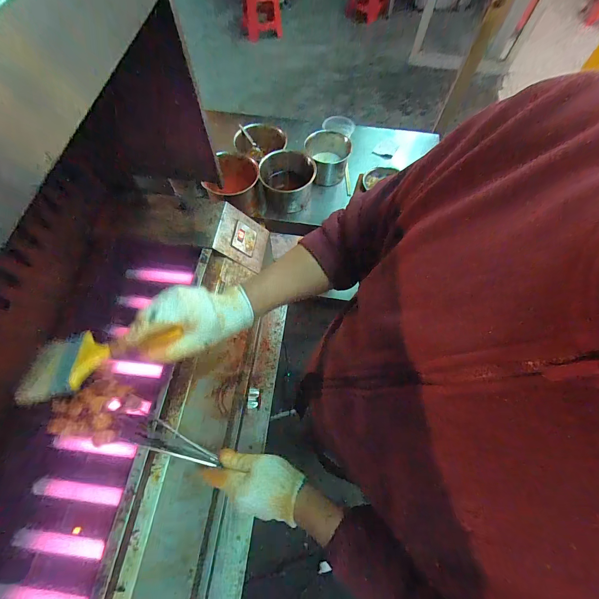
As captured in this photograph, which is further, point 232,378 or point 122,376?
point 232,378

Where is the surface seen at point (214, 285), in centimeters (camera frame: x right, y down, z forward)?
(-17.9, -2.9, 62.7)

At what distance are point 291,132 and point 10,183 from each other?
77.6 cm

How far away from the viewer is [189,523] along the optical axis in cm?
48.1

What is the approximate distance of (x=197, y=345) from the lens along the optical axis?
14.60 inches

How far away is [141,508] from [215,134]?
44.63 inches

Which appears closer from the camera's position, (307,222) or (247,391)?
(247,391)

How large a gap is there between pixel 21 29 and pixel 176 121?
0.217 m

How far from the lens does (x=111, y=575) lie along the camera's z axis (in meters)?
0.413

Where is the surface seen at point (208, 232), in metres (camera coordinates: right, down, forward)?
(-0.193, -0.142, 0.631)

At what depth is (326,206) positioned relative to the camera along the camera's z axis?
865 mm

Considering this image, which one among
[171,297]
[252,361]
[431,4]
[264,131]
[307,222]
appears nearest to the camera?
[171,297]

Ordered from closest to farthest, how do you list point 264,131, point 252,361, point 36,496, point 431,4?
1. point 36,496
2. point 252,361
3. point 264,131
4. point 431,4

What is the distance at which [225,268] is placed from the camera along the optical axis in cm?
63.2

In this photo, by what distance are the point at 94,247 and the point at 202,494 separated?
500mm

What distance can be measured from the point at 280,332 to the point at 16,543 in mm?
586

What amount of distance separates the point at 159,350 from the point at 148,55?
44.7 centimetres

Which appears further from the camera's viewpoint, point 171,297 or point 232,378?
point 232,378

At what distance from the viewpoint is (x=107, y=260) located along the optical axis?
0.604 m

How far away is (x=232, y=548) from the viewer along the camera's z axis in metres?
0.595

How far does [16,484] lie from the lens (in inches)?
19.17

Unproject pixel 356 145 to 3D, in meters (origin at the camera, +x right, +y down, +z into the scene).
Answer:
(0.177, -0.476, 0.922)

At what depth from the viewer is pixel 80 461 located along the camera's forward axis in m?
0.547
